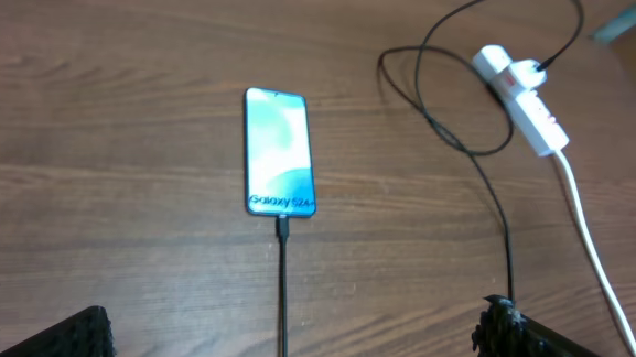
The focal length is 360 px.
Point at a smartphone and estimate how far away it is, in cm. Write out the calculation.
Location: (279, 158)
Endpoints: (246, 152), (310, 151)
Size in the image = sqrt((310 - 246)^2 + (152 - 151)^2) = 64 px
Real size: about 7.4 cm
Distance = focal length * real size / size in the image = 360 * 7.4 / 64 = 41.6 cm
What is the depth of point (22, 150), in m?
0.317
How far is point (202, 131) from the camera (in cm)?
38.5
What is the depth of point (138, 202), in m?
0.332
